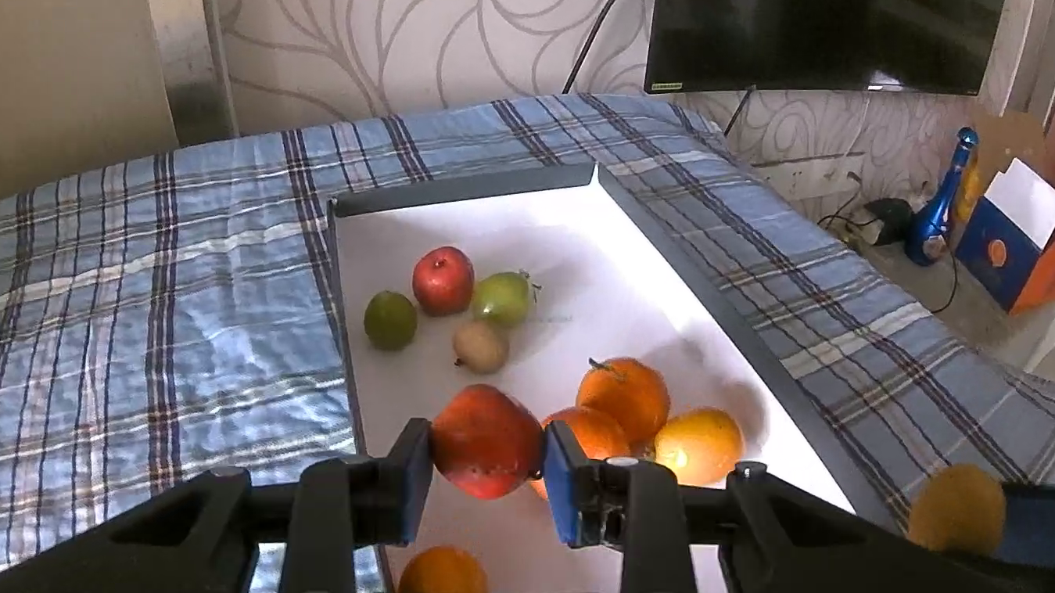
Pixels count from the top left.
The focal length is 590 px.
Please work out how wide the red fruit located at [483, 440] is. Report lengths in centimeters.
Looks like 2.7 cm.
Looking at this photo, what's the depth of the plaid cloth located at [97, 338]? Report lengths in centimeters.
I'd say 29.3 cm.
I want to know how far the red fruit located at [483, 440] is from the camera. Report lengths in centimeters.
The camera is 13.8 cm from the red fruit located at [483, 440].
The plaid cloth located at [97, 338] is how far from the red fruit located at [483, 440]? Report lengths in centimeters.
Close to 28.0 cm.
